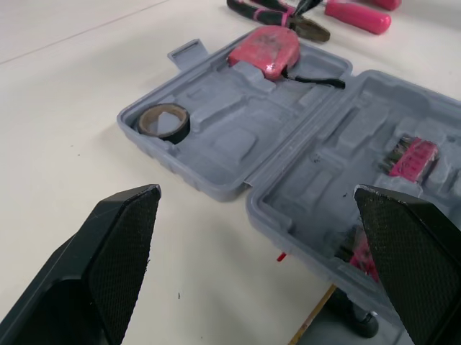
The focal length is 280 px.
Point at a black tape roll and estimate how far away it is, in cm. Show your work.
Location: (151, 115)
Edge pixels: (142, 114), (190, 128)
Size in the image = √((190 - 142)² + (128 - 114)²) = 50 px
Real size ≈ 4.4 cm
Depth = focal length · real size / size in the image = 280 · 4.4 / 50 = 24.6 cm
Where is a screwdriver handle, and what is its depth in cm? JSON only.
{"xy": [362, 17], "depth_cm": 35.2}
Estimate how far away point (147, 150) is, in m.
0.217
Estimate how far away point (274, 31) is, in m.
0.307
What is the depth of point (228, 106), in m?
0.248
